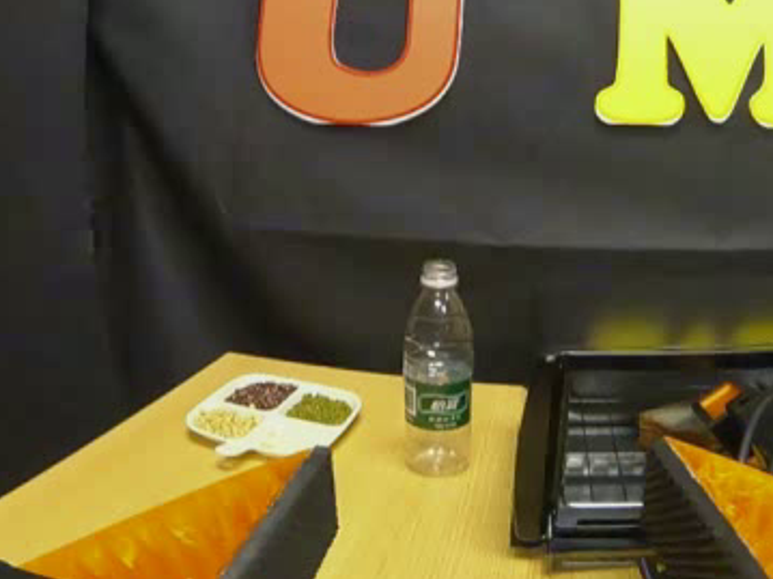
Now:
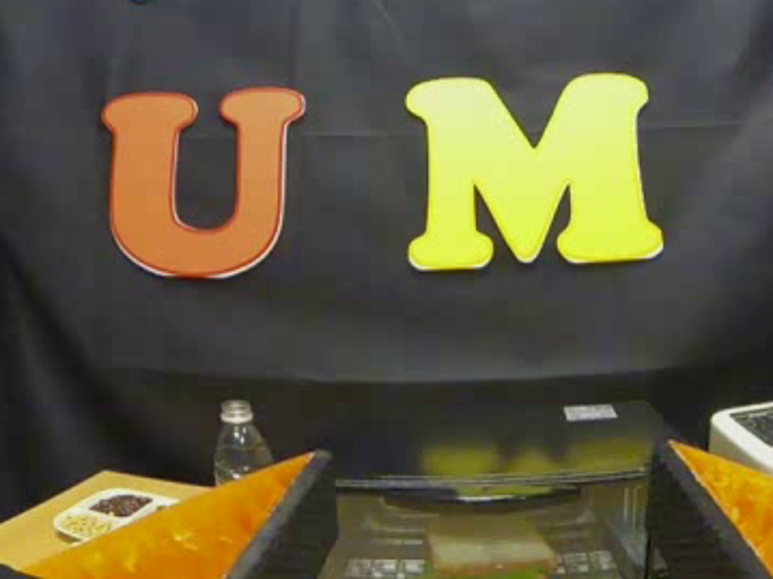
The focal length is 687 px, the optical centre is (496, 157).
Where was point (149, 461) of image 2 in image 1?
[289, 342]
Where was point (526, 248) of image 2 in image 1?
[718, 108]
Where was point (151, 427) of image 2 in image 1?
[295, 299]
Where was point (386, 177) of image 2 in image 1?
[573, 23]
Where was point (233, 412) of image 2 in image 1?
[435, 274]
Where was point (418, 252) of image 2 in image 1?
[606, 105]
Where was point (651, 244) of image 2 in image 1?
out of view
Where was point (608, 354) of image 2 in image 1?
out of view
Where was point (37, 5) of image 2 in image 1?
out of view
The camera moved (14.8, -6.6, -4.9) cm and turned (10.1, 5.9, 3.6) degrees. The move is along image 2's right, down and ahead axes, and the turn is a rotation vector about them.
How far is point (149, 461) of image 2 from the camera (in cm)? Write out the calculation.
Match in image 1: (289, 342)
Lens distortion: too large to triangulate
Estimated depth ≈ 80.1 cm
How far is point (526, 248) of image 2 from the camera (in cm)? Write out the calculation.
Match in image 1: (718, 108)
Lens distortion: too large to triangulate
Estimated depth ≈ 87.9 cm
